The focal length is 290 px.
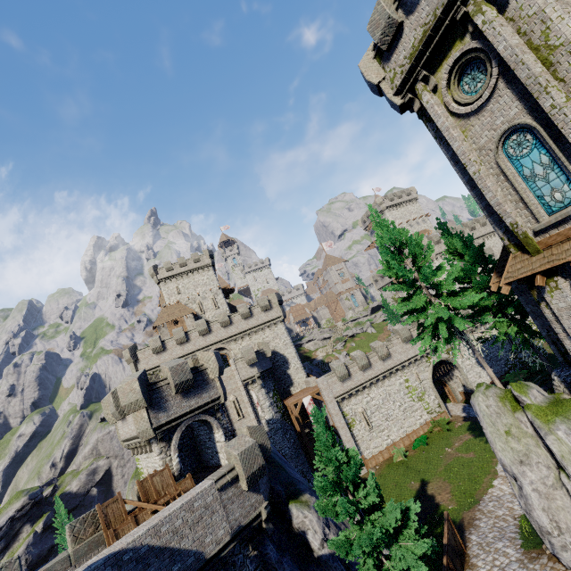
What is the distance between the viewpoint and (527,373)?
124ft

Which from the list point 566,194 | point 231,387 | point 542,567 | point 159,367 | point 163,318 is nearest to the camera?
point 566,194

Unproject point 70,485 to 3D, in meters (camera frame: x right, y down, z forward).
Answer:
(-44.69, 41.72, 59.47)

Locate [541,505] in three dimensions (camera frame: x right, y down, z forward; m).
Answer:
(11.04, 9.50, 12.34)

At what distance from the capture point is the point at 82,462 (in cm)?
6581

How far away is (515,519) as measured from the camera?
17.4 m

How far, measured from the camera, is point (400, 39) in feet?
46.4

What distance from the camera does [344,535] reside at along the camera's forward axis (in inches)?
509

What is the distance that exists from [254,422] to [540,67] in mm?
34500

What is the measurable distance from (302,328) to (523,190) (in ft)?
224

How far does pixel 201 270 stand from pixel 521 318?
156 ft

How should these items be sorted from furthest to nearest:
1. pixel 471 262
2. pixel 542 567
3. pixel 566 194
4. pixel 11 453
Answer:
pixel 11 453 → pixel 471 262 → pixel 542 567 → pixel 566 194

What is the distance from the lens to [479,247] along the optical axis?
2088 cm

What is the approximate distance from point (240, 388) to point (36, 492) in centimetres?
5100

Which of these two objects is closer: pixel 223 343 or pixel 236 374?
pixel 236 374

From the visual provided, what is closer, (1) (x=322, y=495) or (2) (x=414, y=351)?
(1) (x=322, y=495)

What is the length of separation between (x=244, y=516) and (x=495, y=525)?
15505 mm

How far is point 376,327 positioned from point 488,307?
55.6 m

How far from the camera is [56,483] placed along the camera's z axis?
62281 mm

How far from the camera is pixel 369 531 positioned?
484 inches

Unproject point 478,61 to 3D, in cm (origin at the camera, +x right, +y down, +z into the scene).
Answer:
(823, -956, 1216)

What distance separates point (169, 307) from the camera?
5009 centimetres

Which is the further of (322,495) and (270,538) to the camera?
(270,538)
